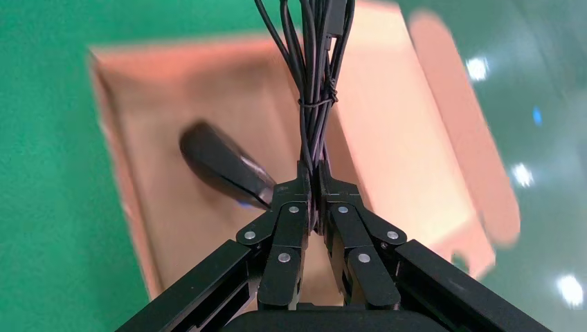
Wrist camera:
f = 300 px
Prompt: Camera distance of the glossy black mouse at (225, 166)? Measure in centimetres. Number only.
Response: 24.4

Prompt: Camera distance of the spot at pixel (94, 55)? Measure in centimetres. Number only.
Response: 24.7

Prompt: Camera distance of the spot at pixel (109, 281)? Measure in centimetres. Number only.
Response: 21.9

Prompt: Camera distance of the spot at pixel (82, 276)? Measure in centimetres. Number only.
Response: 21.3

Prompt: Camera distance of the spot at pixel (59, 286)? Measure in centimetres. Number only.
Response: 20.7

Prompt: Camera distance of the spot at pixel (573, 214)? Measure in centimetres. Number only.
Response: 46.3

